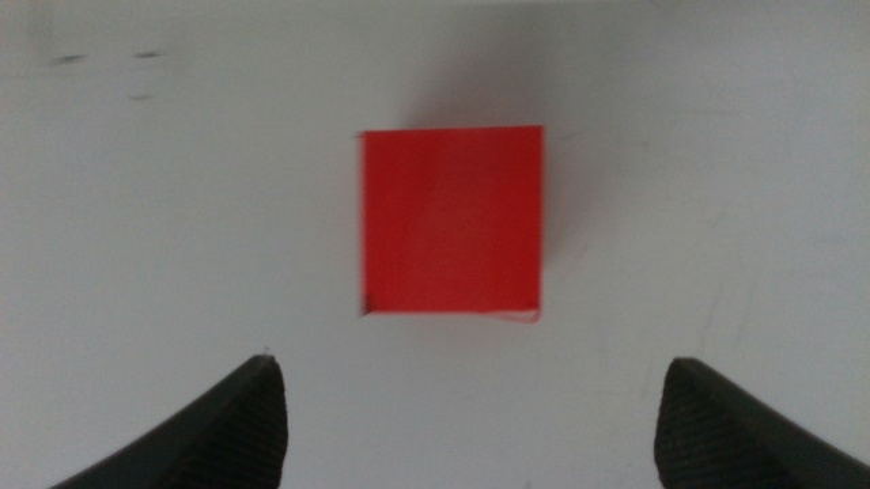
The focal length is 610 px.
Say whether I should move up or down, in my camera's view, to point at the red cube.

up

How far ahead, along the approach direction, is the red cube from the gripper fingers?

about 62 millimeters

